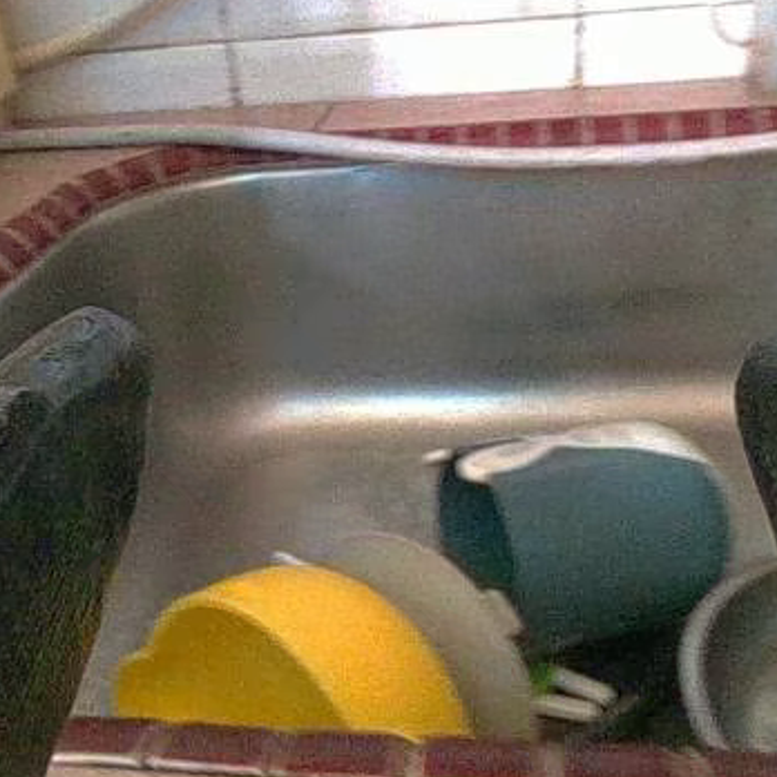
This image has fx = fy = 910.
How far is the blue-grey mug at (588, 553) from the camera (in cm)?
30.8
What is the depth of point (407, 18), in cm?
46.8
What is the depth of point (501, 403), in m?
0.450
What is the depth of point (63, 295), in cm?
36.6
